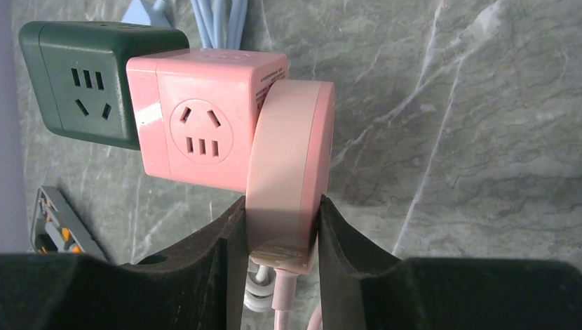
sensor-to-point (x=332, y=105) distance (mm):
141
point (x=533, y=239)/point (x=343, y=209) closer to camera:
point (x=533, y=239)
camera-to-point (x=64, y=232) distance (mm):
452
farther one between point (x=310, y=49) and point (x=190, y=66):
point (x=310, y=49)
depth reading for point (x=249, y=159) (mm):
133
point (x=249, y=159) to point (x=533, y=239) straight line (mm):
158
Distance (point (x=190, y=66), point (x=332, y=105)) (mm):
64
